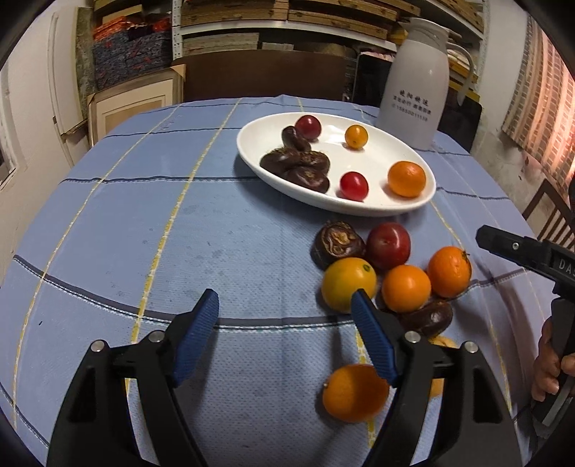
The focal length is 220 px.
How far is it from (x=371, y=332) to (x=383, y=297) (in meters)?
0.069

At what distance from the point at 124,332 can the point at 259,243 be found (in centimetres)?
13.2

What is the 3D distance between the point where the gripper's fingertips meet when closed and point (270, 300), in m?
0.024

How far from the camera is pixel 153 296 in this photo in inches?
5.57

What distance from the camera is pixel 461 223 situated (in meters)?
0.227

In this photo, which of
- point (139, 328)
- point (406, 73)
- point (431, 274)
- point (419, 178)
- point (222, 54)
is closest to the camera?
point (139, 328)

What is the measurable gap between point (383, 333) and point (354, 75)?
4.051ft

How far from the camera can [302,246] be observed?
184 millimetres

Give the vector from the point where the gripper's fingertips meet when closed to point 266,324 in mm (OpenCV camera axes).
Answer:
(-12, 24, 8)

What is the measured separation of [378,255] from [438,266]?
57mm

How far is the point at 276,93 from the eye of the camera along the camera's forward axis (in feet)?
3.119

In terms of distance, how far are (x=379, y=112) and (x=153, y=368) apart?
0.536m

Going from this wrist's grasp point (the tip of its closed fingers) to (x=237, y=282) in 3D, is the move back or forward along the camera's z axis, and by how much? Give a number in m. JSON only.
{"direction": "forward", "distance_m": 0.027}

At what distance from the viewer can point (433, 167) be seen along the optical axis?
0.334m

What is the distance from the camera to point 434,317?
0.334 ft

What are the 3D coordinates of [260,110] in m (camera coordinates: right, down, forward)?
(-0.054, -0.277, 0.428)

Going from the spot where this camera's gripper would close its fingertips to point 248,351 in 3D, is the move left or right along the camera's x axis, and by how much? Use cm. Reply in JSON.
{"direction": "left", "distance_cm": 2.2}

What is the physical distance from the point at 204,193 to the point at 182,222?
1.83 inches

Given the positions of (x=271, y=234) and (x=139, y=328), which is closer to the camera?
(x=139, y=328)

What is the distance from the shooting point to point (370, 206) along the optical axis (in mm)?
168

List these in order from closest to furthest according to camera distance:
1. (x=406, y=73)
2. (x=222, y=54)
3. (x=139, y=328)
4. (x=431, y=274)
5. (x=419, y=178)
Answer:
(x=139, y=328), (x=431, y=274), (x=419, y=178), (x=406, y=73), (x=222, y=54)

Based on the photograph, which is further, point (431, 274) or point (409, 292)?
point (431, 274)

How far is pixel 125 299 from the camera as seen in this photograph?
0.444ft

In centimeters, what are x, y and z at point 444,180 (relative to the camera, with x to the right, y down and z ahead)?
(27.9, -9.8, 30.4)

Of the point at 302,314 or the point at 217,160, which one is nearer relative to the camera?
the point at 302,314

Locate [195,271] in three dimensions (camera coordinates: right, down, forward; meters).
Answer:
(-0.069, 0.027, 0.161)

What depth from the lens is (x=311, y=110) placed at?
0.452 meters
